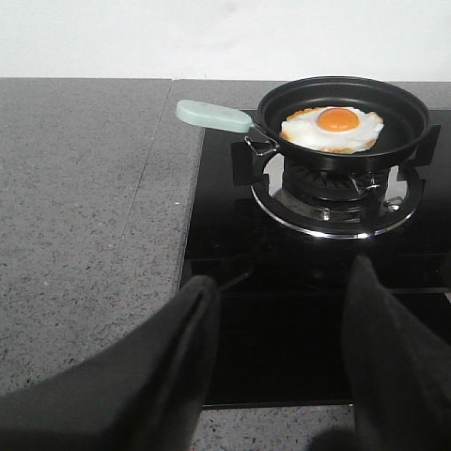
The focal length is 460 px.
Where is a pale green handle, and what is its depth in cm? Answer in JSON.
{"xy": [196, 113], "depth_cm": 37.1}
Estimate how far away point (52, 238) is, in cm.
42.4
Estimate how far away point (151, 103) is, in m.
0.63
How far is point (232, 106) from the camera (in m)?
0.63
